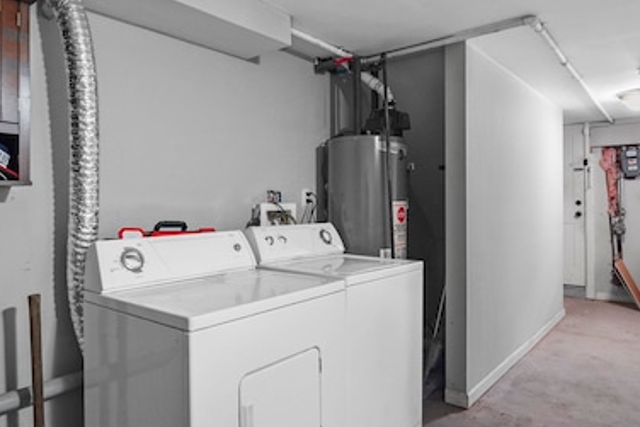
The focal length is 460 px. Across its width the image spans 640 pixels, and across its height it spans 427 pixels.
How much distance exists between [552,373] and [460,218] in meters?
1.54

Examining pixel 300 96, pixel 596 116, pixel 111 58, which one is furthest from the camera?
pixel 596 116

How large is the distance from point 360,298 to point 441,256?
54.5 inches

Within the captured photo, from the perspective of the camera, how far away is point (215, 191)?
2.54m

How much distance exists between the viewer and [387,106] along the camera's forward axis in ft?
9.87

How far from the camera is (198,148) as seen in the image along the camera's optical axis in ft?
8.01

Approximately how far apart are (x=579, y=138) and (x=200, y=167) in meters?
5.48

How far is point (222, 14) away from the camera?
6.86 ft

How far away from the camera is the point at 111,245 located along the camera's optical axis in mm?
1728

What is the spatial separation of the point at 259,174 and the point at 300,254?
0.61 metres

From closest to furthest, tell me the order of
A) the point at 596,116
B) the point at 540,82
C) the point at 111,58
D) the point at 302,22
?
the point at 111,58, the point at 302,22, the point at 540,82, the point at 596,116

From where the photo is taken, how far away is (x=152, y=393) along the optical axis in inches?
58.0

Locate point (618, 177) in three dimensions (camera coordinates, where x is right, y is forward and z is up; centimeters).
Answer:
(373, 592, 46)

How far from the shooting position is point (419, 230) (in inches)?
134

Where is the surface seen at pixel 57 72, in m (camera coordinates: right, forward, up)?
(-1.12, 1.89, 0.60)

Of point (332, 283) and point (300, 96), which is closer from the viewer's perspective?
point (332, 283)

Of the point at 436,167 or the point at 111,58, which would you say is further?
the point at 436,167

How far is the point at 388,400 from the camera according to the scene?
231cm

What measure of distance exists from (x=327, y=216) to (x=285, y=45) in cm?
121

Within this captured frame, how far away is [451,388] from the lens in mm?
2994

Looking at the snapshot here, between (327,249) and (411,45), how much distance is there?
145 centimetres

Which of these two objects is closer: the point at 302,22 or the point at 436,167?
the point at 302,22

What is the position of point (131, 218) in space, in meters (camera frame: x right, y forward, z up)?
(-0.90, 2.16, -0.02)
